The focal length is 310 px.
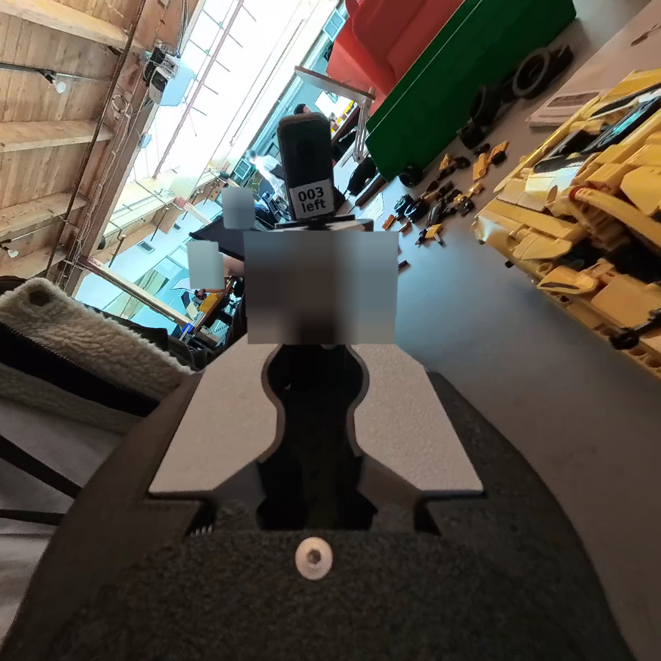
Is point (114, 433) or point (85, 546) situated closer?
point (85, 546)

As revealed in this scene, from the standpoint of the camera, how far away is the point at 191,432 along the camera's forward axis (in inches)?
2.89

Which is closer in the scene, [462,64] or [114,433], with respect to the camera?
[114,433]

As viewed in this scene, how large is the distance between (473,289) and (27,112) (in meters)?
5.295

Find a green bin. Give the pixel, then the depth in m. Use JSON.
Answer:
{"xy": [472, 74], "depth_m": 0.454}

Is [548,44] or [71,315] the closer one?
[71,315]

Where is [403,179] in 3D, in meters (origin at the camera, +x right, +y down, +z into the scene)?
(0.117, -0.241, 0.522)

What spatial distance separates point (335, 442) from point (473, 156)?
1.282ft

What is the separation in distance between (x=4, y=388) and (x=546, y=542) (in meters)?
0.343

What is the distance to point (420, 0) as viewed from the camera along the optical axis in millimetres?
848

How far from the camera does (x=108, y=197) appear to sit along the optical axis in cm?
477.4

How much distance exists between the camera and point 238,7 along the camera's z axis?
4730 mm

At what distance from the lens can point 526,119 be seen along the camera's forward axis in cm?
33.3

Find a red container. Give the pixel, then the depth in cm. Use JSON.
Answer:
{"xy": [386, 21], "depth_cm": 85.6}

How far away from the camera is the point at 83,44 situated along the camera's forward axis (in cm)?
352.0

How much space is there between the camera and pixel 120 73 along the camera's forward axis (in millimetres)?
4008

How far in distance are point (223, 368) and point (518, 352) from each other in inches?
6.79

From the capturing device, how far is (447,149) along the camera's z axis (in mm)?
503

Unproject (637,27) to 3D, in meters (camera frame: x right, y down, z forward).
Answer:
(0.262, -0.257, 0.289)
